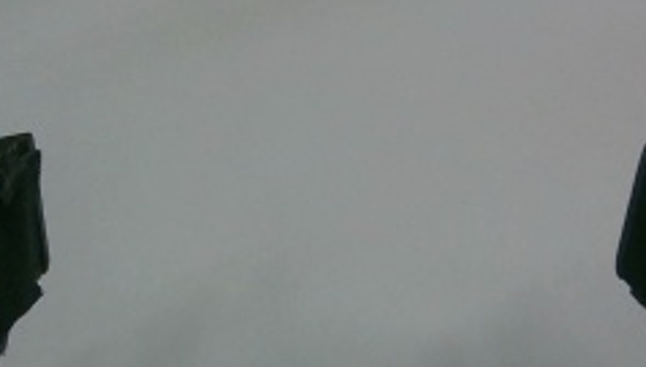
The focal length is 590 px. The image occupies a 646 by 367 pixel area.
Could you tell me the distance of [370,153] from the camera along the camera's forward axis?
23.5cm

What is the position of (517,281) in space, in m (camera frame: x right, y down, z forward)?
(0.060, 0.030, 0.192)

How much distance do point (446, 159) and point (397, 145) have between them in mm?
20

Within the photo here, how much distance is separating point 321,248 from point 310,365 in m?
0.042

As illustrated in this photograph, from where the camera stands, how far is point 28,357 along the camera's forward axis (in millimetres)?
173

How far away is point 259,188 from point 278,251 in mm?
31

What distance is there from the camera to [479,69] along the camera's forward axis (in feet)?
0.905

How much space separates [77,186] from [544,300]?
170 mm

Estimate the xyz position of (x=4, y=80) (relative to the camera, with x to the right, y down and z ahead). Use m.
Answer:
(-0.158, -0.051, 0.277)

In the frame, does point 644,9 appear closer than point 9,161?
No

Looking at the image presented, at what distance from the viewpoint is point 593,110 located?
0.252 m

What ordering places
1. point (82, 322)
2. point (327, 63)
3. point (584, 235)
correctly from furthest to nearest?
point (327, 63) > point (584, 235) > point (82, 322)

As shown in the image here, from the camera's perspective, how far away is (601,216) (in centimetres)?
21.1

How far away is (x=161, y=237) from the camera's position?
20.5cm

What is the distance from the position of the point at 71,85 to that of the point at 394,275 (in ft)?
0.595

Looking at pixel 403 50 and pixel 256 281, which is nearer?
pixel 256 281

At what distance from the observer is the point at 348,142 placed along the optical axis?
0.788ft

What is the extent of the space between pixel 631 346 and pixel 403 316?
63 millimetres

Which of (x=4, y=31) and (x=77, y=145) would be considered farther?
(x=4, y=31)

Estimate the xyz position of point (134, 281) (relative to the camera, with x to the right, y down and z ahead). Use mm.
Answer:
(-62, 32, 192)

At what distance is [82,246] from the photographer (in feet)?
0.666

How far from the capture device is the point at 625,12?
1.016 feet

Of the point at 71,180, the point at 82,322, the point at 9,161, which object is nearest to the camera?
the point at 9,161
